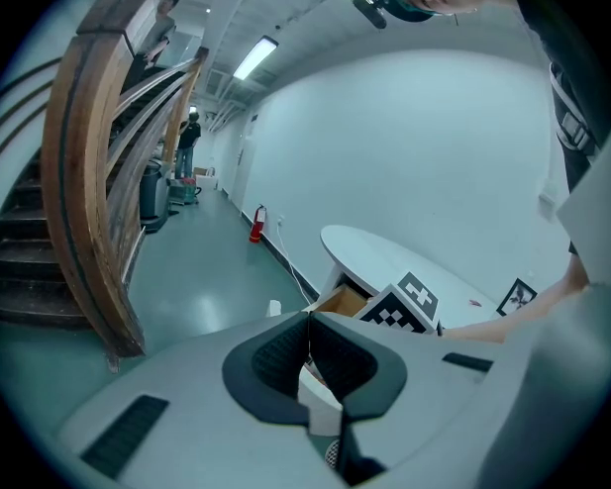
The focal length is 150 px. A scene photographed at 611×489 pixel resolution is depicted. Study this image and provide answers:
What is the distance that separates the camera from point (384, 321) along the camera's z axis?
0.138m

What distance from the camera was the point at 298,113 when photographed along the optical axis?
139.0 cm

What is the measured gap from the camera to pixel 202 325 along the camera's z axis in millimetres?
764

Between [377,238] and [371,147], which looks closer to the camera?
[377,238]

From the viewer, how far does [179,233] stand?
58.40 inches

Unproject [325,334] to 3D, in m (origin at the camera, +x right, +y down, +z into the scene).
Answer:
(0.012, 0.057, 0.088)

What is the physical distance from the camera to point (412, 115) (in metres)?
0.608

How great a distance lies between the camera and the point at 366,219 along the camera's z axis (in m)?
0.910

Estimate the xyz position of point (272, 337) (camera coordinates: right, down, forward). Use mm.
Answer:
(-17, 49, 72)

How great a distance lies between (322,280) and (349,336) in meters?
1.167

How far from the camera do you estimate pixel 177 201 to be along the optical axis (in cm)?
206.1

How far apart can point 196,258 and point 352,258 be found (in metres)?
1.463

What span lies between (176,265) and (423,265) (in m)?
1.681

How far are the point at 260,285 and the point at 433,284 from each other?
3.988ft

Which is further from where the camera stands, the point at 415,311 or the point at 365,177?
the point at 365,177

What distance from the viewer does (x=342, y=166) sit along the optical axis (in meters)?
1.026

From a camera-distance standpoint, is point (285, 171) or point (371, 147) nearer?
point (371, 147)

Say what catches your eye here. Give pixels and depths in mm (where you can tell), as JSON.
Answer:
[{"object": "table", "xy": [388, 261], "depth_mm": 404}, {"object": "stairs", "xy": [91, 186]}]
